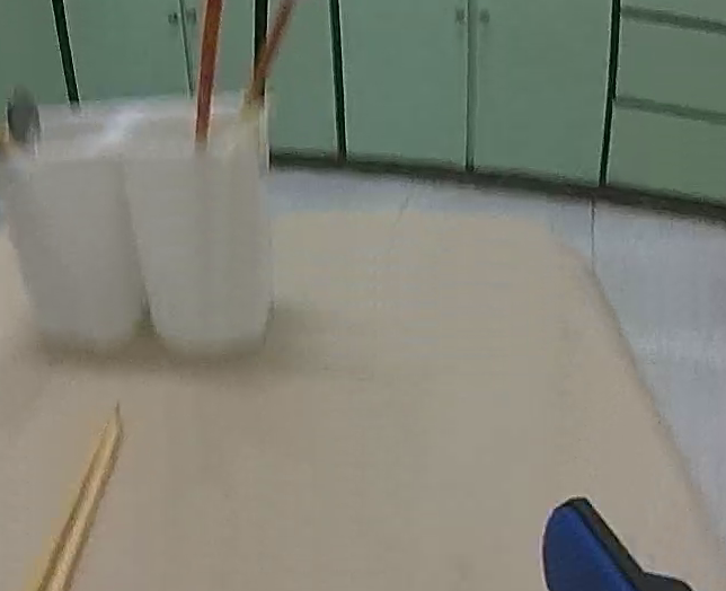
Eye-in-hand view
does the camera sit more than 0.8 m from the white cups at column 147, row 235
no
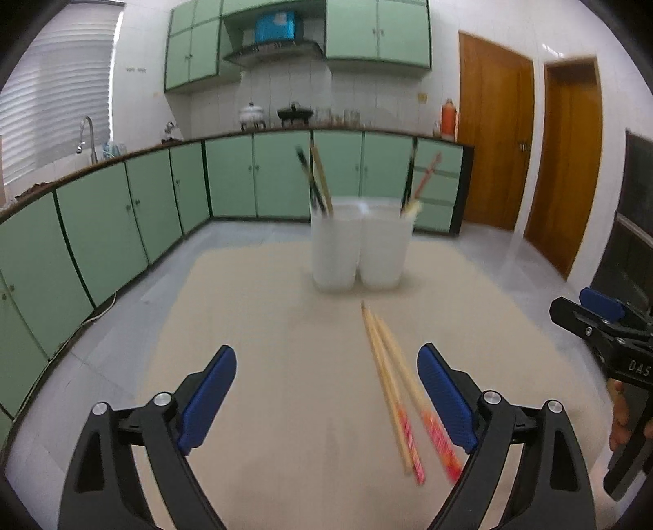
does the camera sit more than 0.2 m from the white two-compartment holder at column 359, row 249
yes
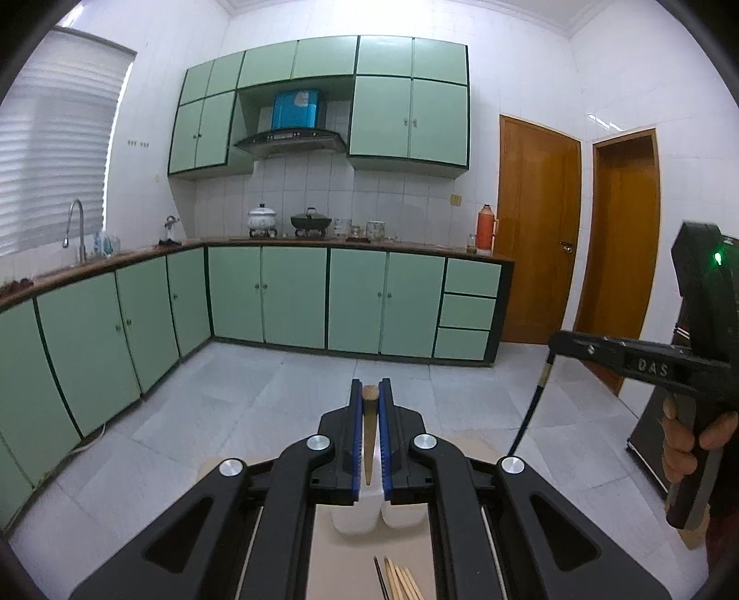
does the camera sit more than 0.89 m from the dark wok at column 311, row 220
yes
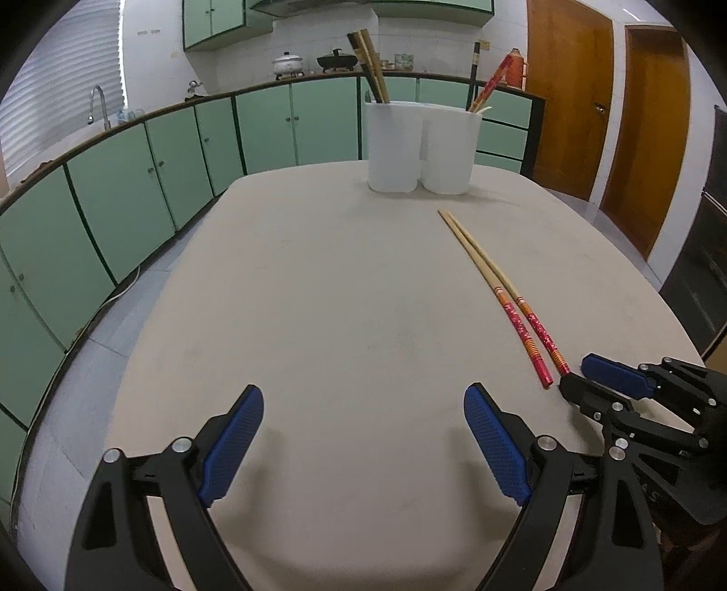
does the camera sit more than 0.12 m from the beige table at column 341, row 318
yes
